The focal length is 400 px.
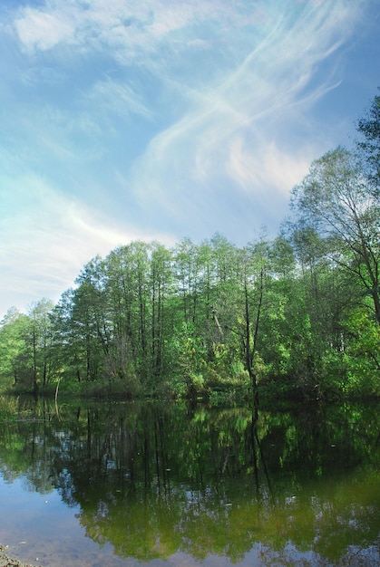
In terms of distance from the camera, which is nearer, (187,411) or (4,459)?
(4,459)

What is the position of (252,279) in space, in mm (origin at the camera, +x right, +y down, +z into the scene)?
(4613, -301, 29422)

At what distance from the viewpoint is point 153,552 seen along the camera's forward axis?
5668 millimetres

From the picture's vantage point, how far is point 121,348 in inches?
1411

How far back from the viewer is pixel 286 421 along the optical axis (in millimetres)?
17609

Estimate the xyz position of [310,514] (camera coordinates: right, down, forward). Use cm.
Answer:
(200, 385, 663)

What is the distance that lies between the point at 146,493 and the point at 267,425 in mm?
9517

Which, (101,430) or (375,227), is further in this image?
(375,227)

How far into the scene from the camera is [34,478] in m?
9.91

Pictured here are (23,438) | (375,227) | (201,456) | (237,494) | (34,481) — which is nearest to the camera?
(237,494)

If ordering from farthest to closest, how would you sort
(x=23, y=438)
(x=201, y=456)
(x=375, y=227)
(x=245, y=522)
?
(x=375, y=227) → (x=23, y=438) → (x=201, y=456) → (x=245, y=522)

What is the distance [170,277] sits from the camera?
44.2m

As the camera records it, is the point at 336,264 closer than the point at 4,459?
No

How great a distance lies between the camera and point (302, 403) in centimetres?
2366

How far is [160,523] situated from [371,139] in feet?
55.0

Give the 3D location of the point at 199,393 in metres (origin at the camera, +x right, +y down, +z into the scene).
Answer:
(0.65, 7.90, 28.62)

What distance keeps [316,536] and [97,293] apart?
42233 millimetres

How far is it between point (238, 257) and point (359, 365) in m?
11.9

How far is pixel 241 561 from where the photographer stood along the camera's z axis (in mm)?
5301

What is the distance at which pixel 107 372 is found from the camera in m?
35.3

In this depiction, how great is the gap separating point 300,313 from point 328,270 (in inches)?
129

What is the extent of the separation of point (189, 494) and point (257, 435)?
6906 millimetres

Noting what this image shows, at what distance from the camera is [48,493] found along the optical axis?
8.73 m
